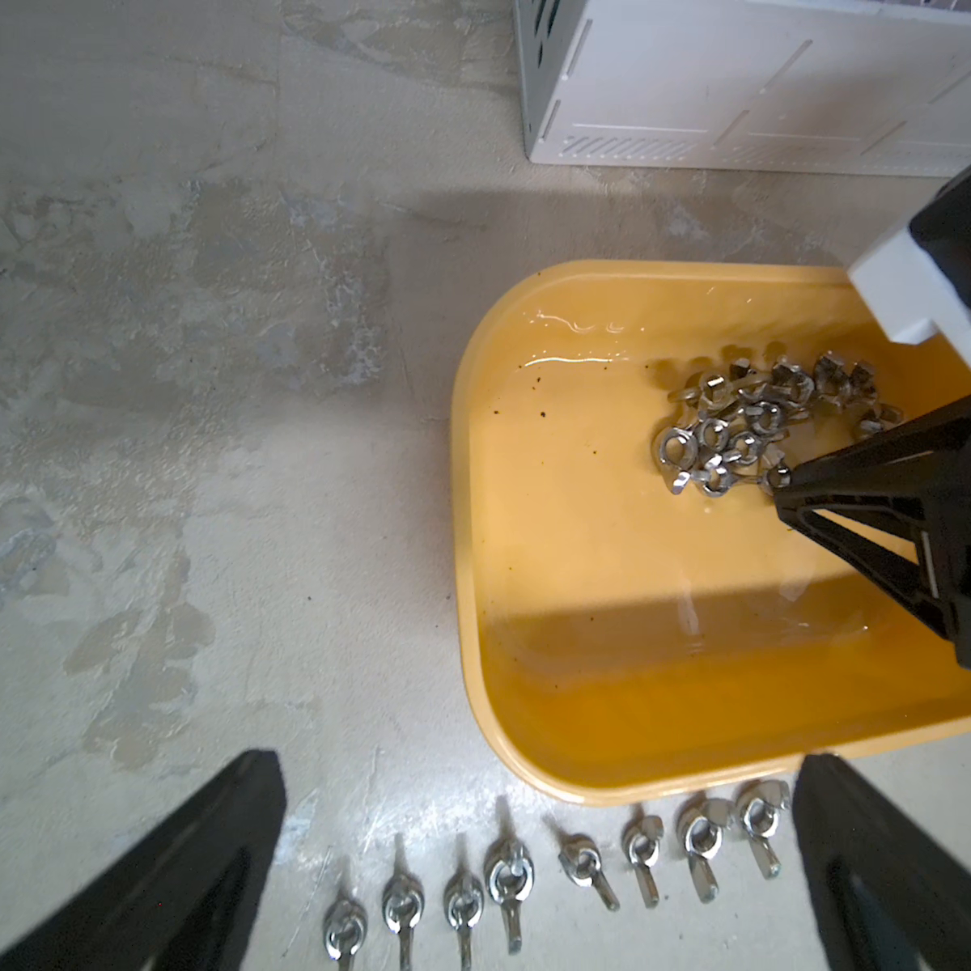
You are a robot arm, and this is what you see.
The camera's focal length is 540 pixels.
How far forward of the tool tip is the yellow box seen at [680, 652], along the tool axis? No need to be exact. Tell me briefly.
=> Close to 12 cm.
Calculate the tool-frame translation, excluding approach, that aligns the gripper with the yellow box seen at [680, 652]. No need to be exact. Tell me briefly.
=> Shift 6 cm to the right and 9 cm down.
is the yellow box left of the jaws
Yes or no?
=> No.
